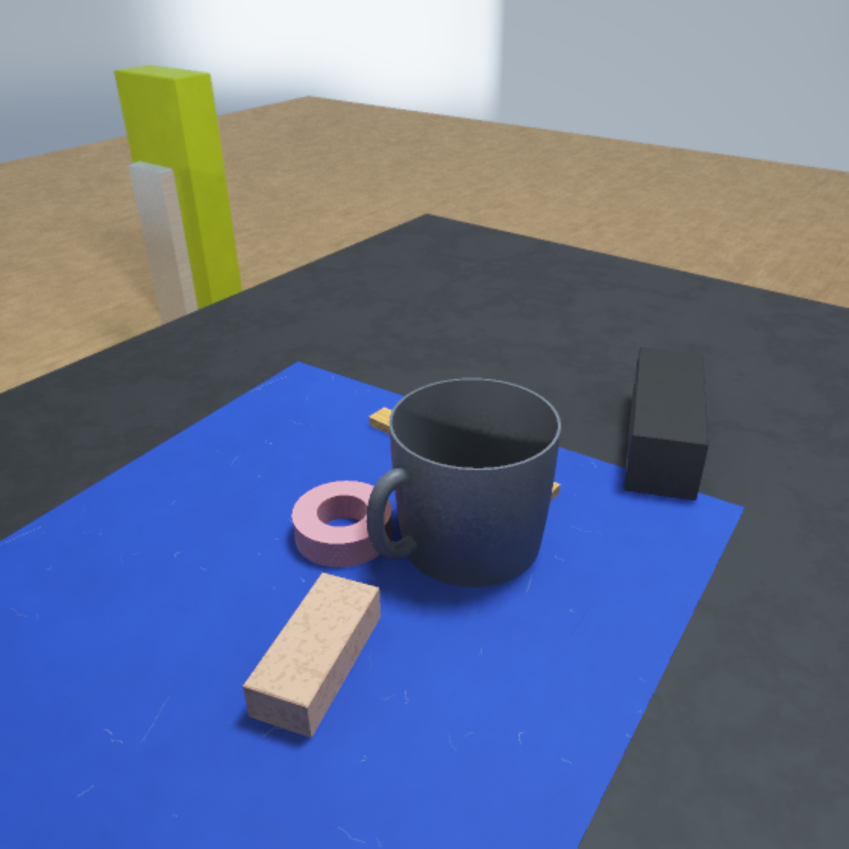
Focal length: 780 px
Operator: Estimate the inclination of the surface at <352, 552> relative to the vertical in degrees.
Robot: 0
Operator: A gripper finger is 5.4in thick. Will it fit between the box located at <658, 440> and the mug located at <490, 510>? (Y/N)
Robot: N
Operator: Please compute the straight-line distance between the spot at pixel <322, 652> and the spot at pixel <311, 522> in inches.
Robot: 4.3
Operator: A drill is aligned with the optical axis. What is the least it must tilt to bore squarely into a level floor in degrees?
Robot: 57
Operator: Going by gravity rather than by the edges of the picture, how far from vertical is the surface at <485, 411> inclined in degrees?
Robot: 2
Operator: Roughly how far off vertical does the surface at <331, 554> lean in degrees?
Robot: 0
